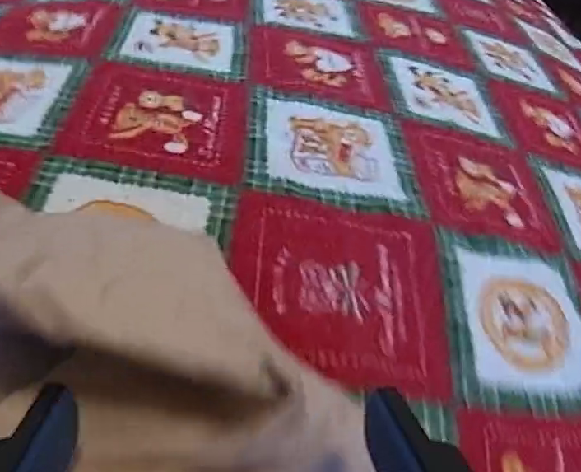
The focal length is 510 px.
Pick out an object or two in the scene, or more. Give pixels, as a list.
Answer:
- puffy beige jacket (84, 361)

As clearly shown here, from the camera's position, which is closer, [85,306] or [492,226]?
[85,306]

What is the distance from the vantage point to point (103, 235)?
5.13 inches

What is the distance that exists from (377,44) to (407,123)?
0.10m

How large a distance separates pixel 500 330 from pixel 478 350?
0.02 m

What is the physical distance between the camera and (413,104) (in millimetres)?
319

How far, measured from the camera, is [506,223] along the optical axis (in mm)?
257

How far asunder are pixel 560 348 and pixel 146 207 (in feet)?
0.65

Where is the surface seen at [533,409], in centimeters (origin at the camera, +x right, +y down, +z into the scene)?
(10.4, 6.9, 18.4)

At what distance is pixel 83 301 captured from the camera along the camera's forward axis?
0.11m

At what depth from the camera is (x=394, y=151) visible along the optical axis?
10.87 inches

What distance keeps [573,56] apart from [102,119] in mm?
505

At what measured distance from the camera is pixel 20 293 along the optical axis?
0.339 ft

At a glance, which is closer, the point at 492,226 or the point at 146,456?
the point at 146,456

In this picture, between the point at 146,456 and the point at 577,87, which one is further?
the point at 577,87

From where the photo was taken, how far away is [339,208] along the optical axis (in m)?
0.24

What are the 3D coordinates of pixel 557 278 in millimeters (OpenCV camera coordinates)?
(141, 20, 237)

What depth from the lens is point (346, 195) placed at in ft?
0.80
